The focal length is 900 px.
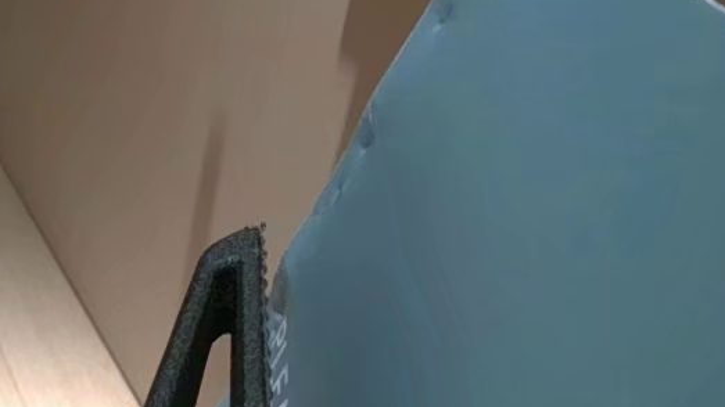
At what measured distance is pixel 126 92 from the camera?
0.864 m

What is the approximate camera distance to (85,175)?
104.1 centimetres

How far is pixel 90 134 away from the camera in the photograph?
0.981m

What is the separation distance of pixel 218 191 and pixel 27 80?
51.0 cm

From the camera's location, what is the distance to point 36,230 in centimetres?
129.8

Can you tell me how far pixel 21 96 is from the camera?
1175mm

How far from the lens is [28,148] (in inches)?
48.22

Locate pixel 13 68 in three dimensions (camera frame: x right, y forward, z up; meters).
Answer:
(-0.470, 1.167, 0.183)

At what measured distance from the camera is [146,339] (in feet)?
3.338

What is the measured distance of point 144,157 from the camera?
867 millimetres

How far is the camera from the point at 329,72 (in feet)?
1.919

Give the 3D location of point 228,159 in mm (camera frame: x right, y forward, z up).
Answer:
(-113, 731, 35)

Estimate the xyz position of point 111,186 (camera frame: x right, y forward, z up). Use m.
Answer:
(-0.282, 0.975, 0.020)
